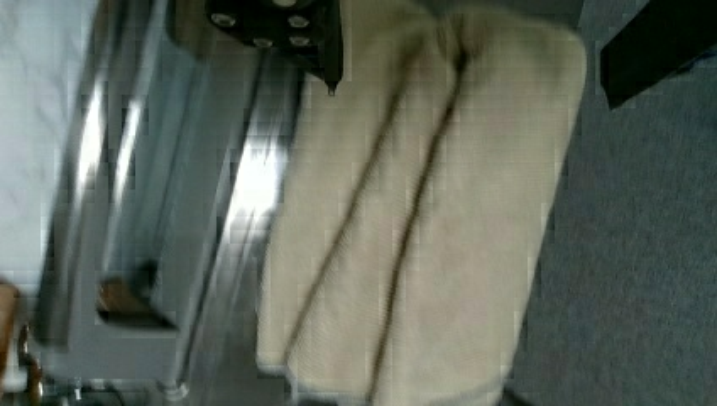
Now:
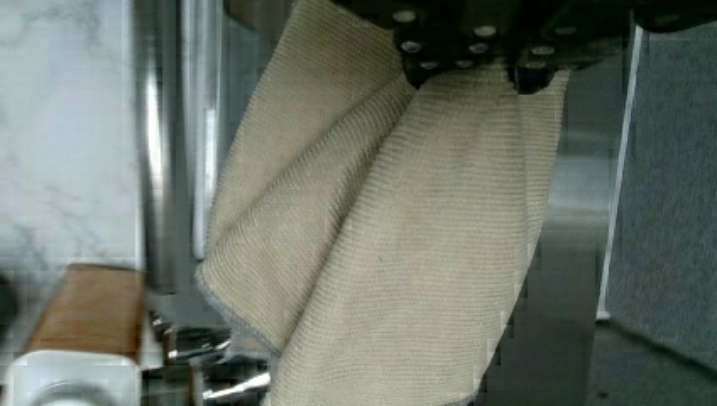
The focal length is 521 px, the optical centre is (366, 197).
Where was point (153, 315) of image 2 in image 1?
[22, 342]
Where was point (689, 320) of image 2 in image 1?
[543, 381]
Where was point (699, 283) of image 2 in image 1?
[556, 349]
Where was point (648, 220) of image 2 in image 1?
hidden
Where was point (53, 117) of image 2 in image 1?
out of view
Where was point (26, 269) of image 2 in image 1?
out of view
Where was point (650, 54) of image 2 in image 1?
hidden
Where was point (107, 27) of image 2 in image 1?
[18, 23]
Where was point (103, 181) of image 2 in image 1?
out of view
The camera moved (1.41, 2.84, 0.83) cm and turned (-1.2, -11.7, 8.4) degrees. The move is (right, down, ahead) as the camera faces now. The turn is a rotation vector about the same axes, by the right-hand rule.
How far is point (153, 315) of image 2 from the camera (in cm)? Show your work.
In image 1: (22, 342)
Lens distortion: small
With the camera's turn undone = (22, 342) rotated by (1.2, 11.7, -8.4) degrees = (180, 353)
Disparity in y = 353 - 315 = 38 px
Pixels from centre = 353 - 197 = 156 px
Depth = (focal length · move down - pixels from centre · move ahead) / disparity = (521 · 2.84 - 156 · 0.83) / 38 = (1479.64 - 129.48) / 38 = 1350.16 / 38 = 35.5 cm
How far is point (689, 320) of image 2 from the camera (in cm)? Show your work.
In image 1: (543, 381)
Lens distortion: small
With the camera's turn undone = (543, 381) rotated by (1.2, 11.7, -8.4) degrees = (698, 348)
Disparity in y = 348 - 320 = 28 px
Pixels from centre = 348 - 197 = 151 px
Depth = (focal length · move down - pixels from centre · move ahead) / disparity = (521 · 2.84 - 151 · 0.83) / 28 = (1479.64 - 125.33) / 28 = 1354.31 / 28 = 48.4 cm
